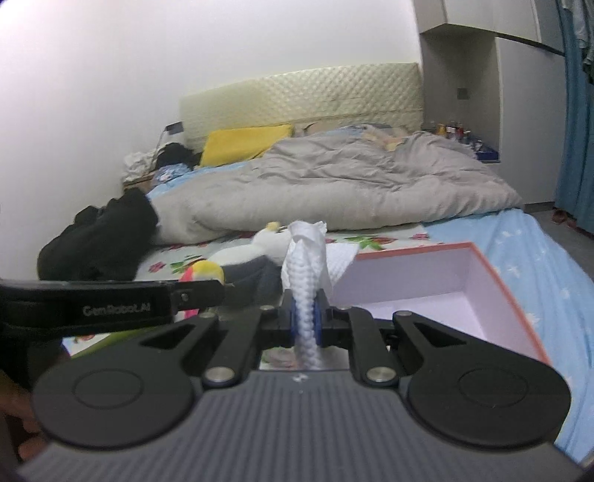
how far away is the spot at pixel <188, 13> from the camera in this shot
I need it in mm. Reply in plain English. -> Seen from the camera, the spot at pixel <188, 13> lies at a depth of 1554 millimetres.
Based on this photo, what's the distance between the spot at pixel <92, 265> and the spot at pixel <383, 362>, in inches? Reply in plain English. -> The spot at pixel <92, 265> and the spot at pixel <383, 362> sit about 33 inches from each other.
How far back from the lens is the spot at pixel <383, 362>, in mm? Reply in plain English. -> The camera sees the spot at pixel <383, 362> at a depth of 67 millimetres.
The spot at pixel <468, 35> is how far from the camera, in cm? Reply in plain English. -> The estimated depth of the spot at pixel <468, 35> from the camera is 124 centimetres.
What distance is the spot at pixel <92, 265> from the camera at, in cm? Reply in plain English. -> The range from the camera to the spot at pixel <92, 265> is 63 centimetres.
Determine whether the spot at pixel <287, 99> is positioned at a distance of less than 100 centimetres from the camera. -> No
